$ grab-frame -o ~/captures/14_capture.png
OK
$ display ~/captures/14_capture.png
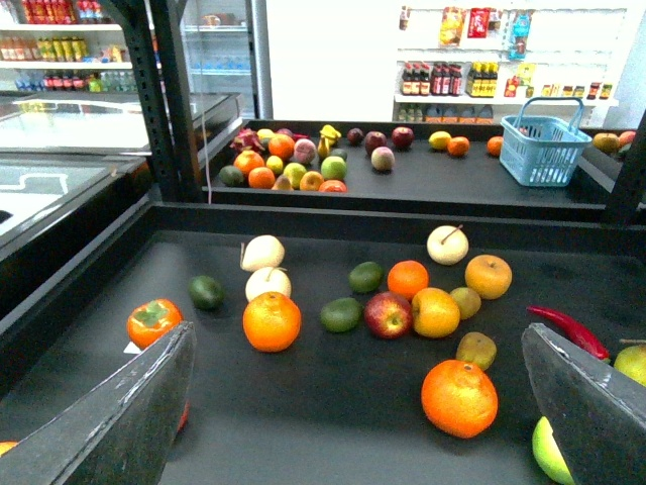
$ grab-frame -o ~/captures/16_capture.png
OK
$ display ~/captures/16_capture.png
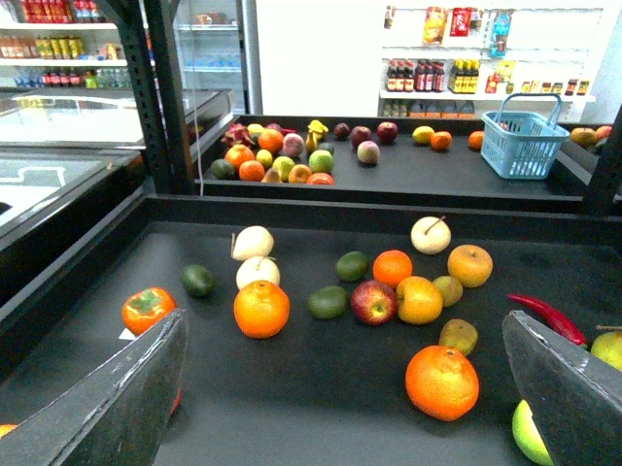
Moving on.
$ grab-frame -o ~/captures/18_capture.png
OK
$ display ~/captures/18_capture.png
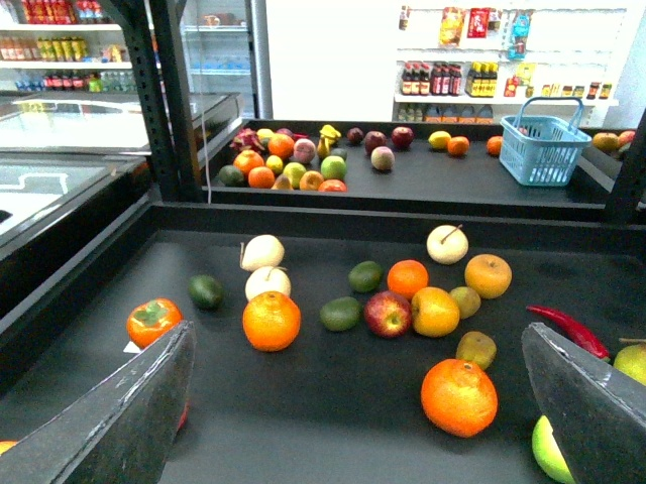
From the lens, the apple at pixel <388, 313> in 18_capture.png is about 665 millimetres away.
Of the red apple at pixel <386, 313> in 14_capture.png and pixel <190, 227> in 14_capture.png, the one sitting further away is pixel <190, 227> in 14_capture.png.
